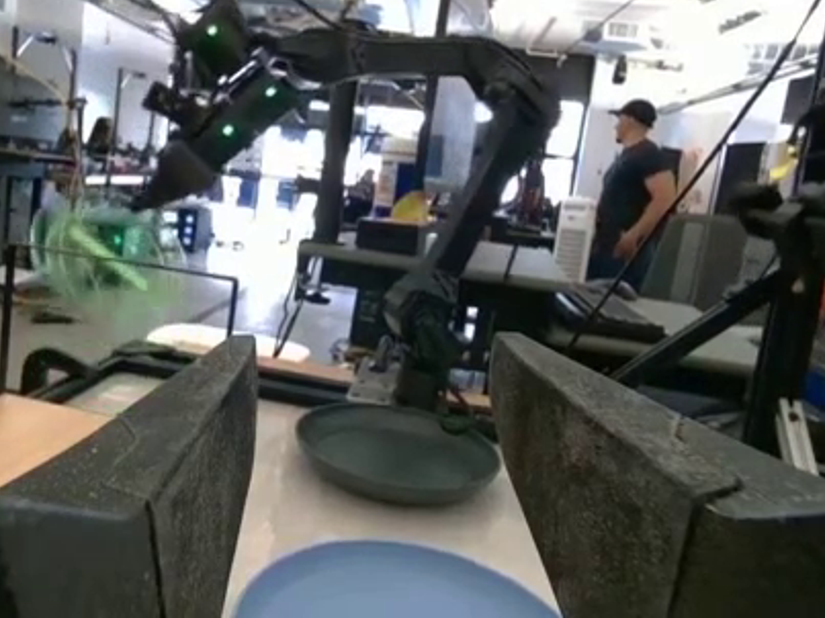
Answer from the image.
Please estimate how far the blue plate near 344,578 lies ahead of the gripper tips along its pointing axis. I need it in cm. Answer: 23.6 centimeters
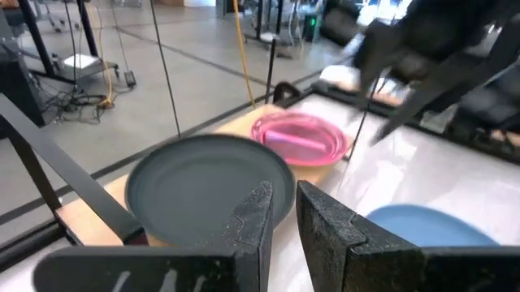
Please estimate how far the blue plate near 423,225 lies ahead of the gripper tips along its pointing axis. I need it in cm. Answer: 20.5 centimeters
